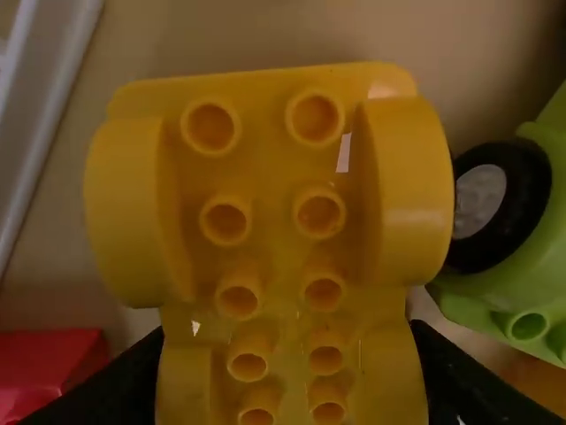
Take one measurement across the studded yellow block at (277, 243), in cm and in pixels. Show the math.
Real size: about 5.6 cm
Endpoints: (91, 243), (448, 243)
Apparent size = 448 - 91 = 357 px
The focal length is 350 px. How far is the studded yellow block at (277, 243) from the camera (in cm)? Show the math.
Depth = focal length * real size / apparent size = 350 * 5.6 / 357 = 5.5 cm
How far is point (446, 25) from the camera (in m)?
0.071
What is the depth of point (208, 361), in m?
0.068
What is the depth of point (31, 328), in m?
0.097
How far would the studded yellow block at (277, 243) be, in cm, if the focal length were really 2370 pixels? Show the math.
Depth = focal length * real size / apparent size = 2370 * 5.6 / 357 = 37.2 cm
